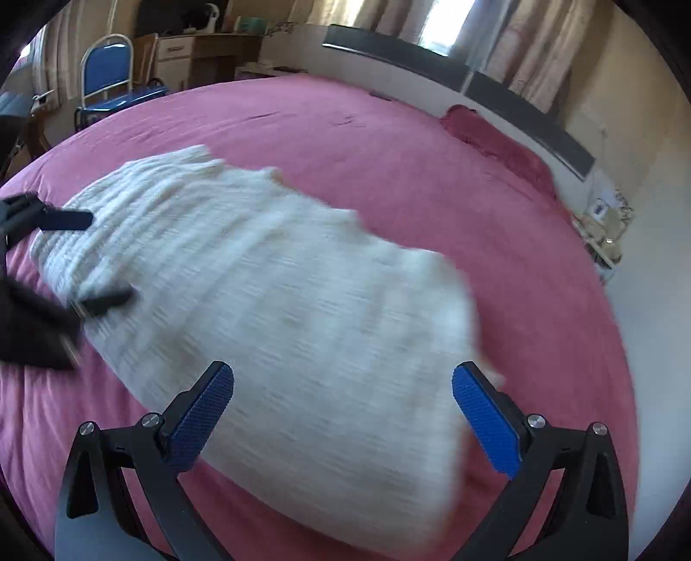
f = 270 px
[request] Estimate depth: the surface at x=328, y=509. Measure in m. Number only.
[reply] 0.128
[request] What is the depth value of the surface at x=260, y=501? Measure in m. Number only.
[reply] 0.130
[request] So how far away from us is the surface at x=382, y=470 in this picture? Measure in m. Number only.
[reply] 0.147
[request] i need the depth for the surface at x=569, y=301
Measure in m. Number only.
[reply] 0.393
[request] If I'm looking through this camera, how far away is the surface at x=141, y=121? Measure in m. Number only.
[reply] 0.405
[request] How far off is the surface at x=248, y=117 from whoever took this picture? Measure in m. Number only.
[reply] 0.488
[request] The surface at x=346, y=196 is how far from the camera? Measure in m. Number only.
[reply] 0.359
